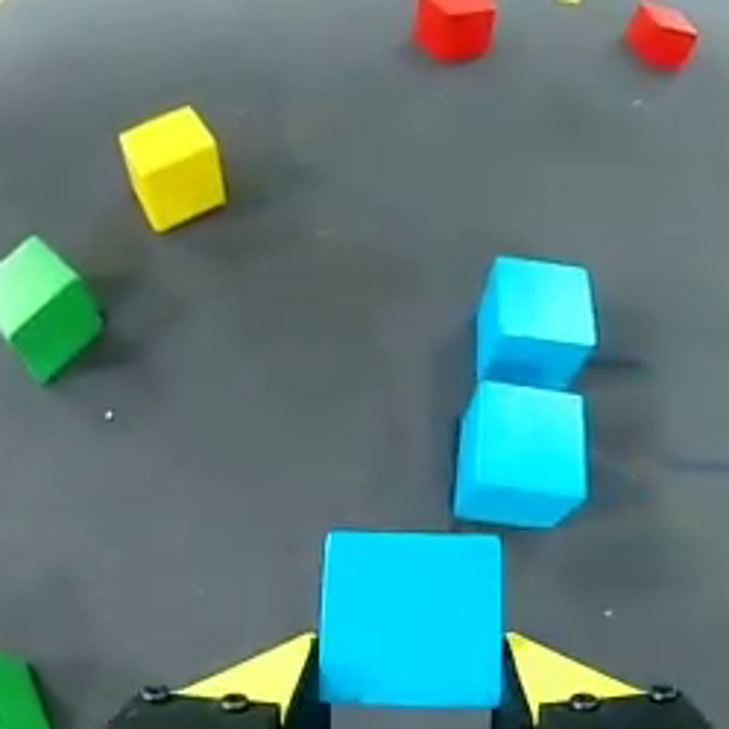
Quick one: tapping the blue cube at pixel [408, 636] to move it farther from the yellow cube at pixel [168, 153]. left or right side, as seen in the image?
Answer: left
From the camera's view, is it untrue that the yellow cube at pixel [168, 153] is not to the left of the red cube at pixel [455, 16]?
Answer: yes
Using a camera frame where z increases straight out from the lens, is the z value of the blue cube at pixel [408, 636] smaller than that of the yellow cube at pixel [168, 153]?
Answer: yes
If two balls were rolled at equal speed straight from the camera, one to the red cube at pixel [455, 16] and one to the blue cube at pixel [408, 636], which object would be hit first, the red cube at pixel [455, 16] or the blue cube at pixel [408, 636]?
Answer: the blue cube
